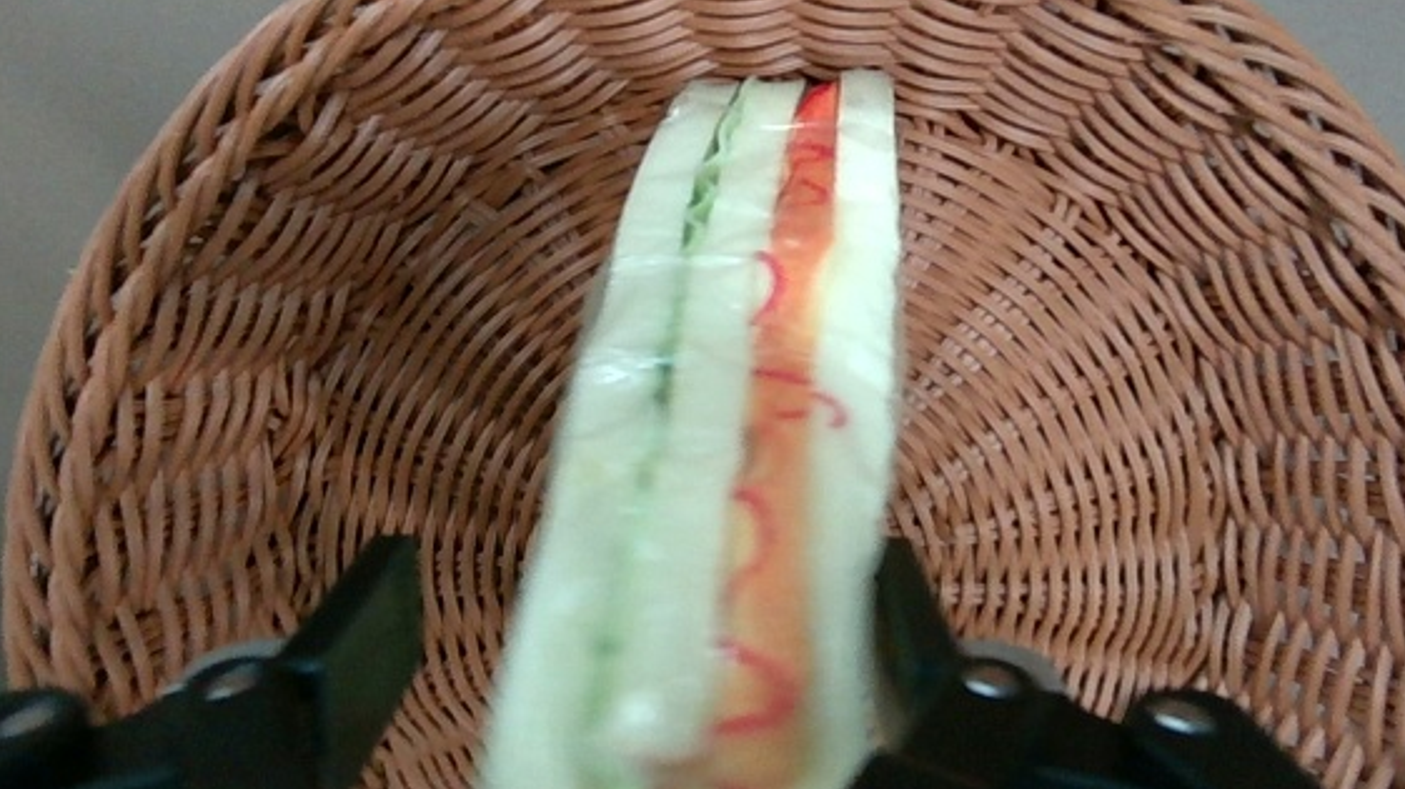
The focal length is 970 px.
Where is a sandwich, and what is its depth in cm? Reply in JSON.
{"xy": [727, 472], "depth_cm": 14.9}
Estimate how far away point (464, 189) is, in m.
0.220
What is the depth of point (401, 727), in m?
0.232
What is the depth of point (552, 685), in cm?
13.3
